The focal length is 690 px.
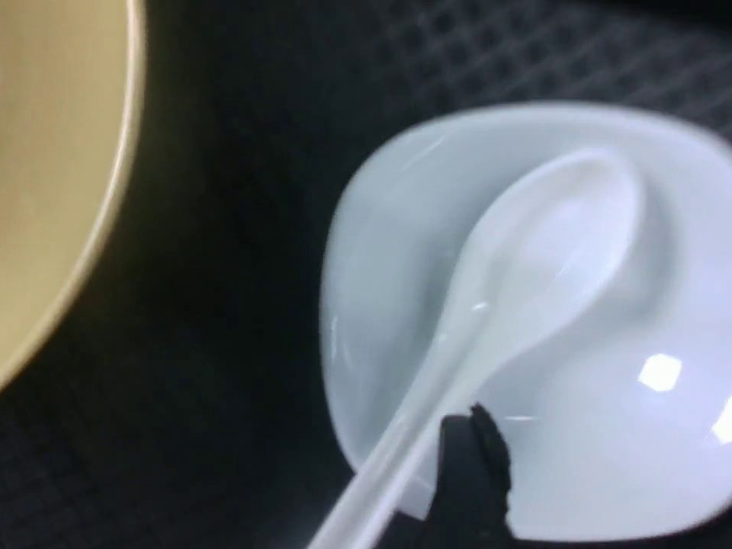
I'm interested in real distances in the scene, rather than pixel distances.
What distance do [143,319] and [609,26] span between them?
186mm

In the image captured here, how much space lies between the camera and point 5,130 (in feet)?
0.786

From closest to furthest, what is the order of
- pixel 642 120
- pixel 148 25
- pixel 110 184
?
pixel 110 184, pixel 642 120, pixel 148 25

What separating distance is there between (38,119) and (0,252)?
0.154 ft

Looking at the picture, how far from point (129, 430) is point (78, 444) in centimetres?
2.1

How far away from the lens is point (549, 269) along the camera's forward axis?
20.8 centimetres

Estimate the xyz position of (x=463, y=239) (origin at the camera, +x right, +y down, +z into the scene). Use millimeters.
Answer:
(30, -11, 212)

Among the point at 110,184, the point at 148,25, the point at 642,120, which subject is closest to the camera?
the point at 110,184

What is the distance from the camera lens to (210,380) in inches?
9.75

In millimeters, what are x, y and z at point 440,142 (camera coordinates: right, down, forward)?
(22, -39, 208)

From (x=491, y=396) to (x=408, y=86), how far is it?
0.105 m

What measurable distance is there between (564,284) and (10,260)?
0.533ft

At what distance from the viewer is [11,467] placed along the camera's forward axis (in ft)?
0.856

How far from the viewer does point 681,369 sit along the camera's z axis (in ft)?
0.677

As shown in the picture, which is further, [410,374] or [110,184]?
[410,374]

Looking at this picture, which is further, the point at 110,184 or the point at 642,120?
the point at 642,120

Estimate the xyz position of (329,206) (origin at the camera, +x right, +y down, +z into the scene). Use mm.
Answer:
(-12, -23, 236)

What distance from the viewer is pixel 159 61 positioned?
0.238 meters

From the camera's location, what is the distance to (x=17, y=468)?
0.855ft

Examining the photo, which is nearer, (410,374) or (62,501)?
(410,374)

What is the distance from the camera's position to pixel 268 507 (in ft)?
0.823

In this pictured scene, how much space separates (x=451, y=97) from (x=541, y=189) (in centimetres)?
4.9

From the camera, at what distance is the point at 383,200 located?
0.686 ft
